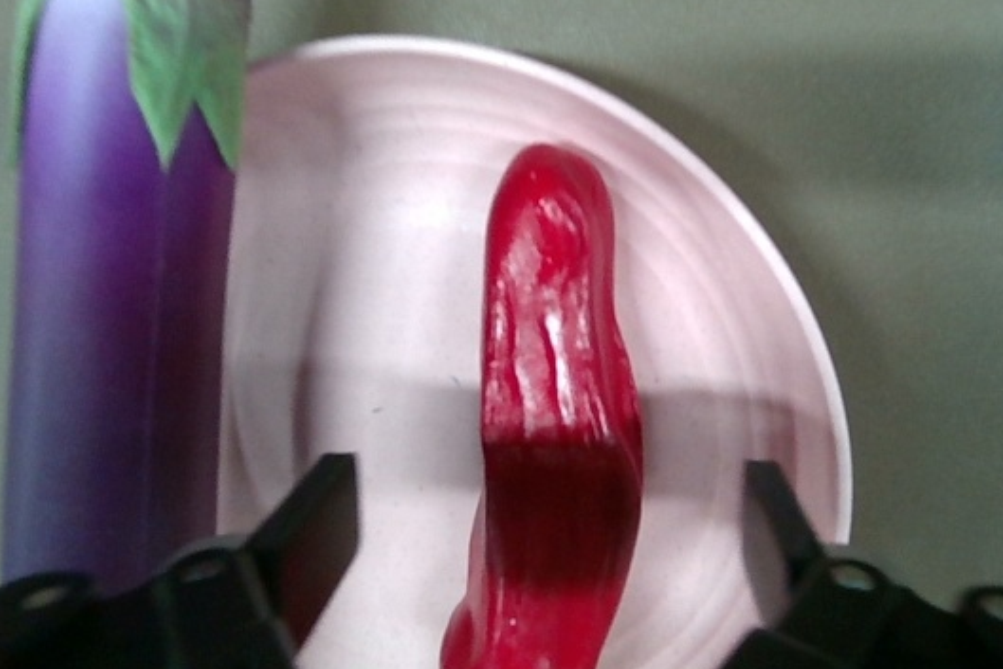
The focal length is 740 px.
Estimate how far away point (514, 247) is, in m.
0.15
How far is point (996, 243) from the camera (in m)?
0.17
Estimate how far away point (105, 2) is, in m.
0.12
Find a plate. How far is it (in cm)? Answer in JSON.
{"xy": [725, 262], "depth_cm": 16.0}
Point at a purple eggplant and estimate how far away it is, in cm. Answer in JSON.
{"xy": [109, 262], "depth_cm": 12.9}
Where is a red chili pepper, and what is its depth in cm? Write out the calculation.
Pixel: (556, 319)
Edges: (481, 409), (641, 426)
Apparent size = sqrt((641 - 481)**2 + (426 - 409)**2) = 161 px
Real size ~ 3.4 cm
Depth = focal length * real size / apparent size = 740 * 3.4 / 161 = 15.6 cm
